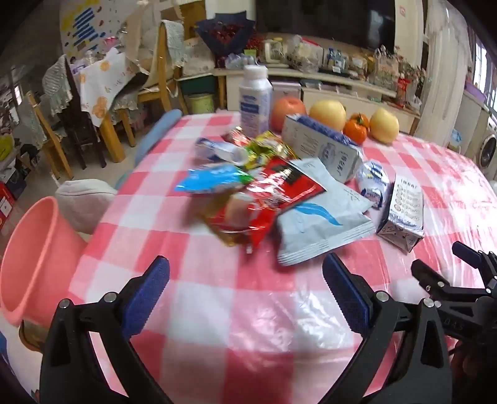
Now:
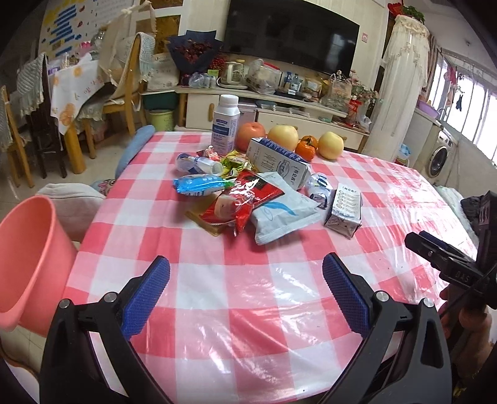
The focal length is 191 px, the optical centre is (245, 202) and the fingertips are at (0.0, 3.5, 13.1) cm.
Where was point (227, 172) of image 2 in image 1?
[255, 159]
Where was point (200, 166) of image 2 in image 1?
[218, 153]
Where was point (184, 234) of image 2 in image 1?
[191, 242]
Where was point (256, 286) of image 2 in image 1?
[272, 320]
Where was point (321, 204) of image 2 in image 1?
[375, 204]
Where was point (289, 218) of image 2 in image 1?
[329, 230]
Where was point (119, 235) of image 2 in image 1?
[122, 238]
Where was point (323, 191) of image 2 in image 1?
[378, 186]
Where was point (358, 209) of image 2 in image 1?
[421, 214]
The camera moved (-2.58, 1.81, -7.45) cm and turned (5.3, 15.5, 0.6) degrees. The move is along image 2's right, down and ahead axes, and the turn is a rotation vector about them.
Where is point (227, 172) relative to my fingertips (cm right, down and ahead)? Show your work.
In image 1: (255, 159)
Lens distortion: small
Without the rotation = (255, 159) rotated by (-5.3, -15.5, -0.6) degrees = (203, 177)
Parallax in x = 203 - 227 = -24 px
Pixels from centre = 203 - 245 = -42 px
Depth = (focal length · move right - pixels from centre · move ahead) / parallax = (191 · (-2.58) - (-42) · (-7.45)) / (-24) = (-492.78 - 312.9) / (-24) = -805.68 / (-24) = 33.6 cm
Right of the camera ≈ -3.2 cm
Down from the camera ≈ -5.5 cm
From the fingertips = (right, down, depth) - fingertips = (-3.2, -5.5, 33.6) - (0.0, 3.5, 13.1) = (-3.2, -9.0, 20.5) cm
Is that point where the fingertips would close? no
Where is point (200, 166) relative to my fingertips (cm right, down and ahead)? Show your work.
In image 1: (218, 153)
Lens distortion: small
Without the rotation = (218, 153) rotated by (-5.3, -15.5, -0.6) degrees = (162, 169)
Parallax in x = 162 - 200 = -38 px
Pixels from centre = 162 - 245 = -83 px
Depth = (focal length · move right - pixels from centre · move ahead) / parallax = (191 · (-2.58) - (-83) · (-7.45)) / (-38) = (-492.78 - 618.35) / (-38) = -1111.13 / (-38) = 29.2 cm
Right of the camera ≈ -7.1 cm
Down from the camera ≈ -5.8 cm
From the fingertips = (right, down, depth) - fingertips = (-7.1, -5.8, 29.2) - (0.0, 3.5, 13.1) = (-7.1, -9.3, 16.1) cm
Is that point where the fingertips would close? no
